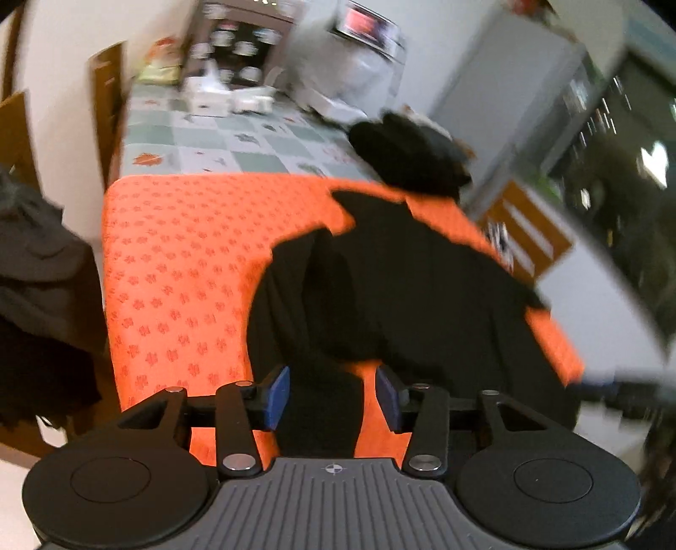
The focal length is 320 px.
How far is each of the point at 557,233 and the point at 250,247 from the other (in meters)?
1.273

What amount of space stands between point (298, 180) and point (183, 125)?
0.929ft

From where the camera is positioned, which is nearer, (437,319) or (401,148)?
(437,319)

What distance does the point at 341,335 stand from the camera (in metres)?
0.289

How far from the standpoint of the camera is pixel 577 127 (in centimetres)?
138.1

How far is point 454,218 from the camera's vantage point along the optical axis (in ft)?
2.402

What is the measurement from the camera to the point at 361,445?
0.798ft

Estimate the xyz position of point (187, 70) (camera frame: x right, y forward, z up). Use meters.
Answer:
(-0.396, 0.624, 0.584)

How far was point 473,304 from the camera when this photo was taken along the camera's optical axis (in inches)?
18.13

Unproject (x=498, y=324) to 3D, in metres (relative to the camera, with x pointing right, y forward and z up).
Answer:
(0.260, 0.453, -0.057)

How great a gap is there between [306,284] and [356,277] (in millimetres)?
73

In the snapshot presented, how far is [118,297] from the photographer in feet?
0.778

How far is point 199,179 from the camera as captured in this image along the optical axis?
1.335ft

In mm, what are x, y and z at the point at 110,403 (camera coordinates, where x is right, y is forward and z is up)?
(-390, 414, -198)

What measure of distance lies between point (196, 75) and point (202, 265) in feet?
2.270

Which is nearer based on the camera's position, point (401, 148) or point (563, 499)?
point (563, 499)

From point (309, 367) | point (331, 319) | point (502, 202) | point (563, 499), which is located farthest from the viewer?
point (502, 202)

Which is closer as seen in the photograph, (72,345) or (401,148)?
(72,345)

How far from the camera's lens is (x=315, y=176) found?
1.817 ft

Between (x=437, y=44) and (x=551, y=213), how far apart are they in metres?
1.256

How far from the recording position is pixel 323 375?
0.821 feet

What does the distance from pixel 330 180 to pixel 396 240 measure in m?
0.186

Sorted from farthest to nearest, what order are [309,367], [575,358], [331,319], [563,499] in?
[575,358] > [331,319] > [309,367] > [563,499]
